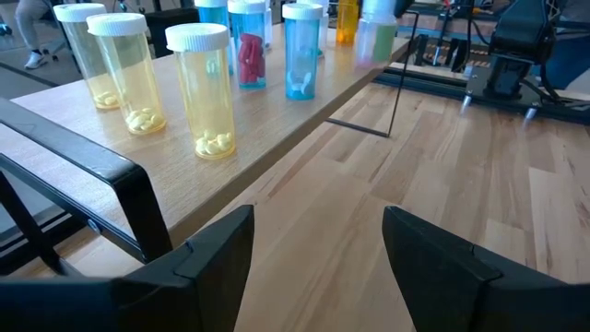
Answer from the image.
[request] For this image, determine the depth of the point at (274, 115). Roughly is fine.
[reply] 20 centimeters.
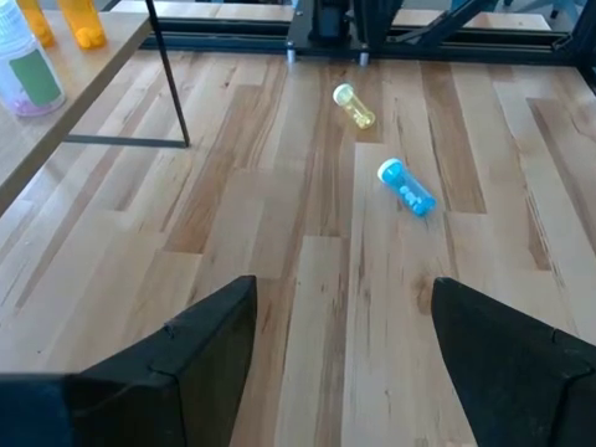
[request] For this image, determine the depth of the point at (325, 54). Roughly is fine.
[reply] 59 centimeters.
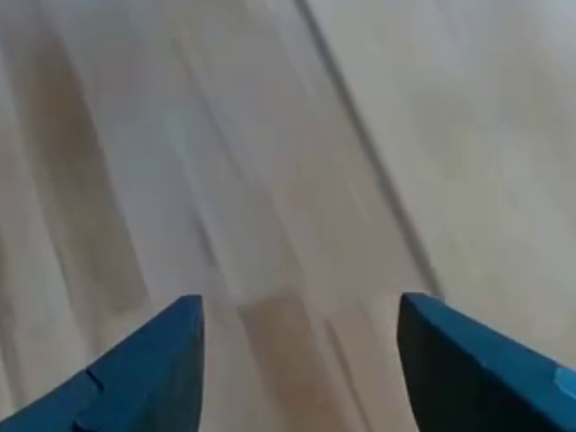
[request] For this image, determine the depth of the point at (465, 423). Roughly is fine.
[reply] 8 centimeters.
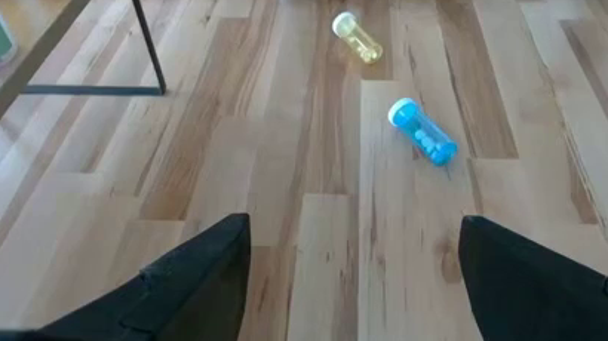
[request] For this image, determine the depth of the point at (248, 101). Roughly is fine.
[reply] 46 centimeters.
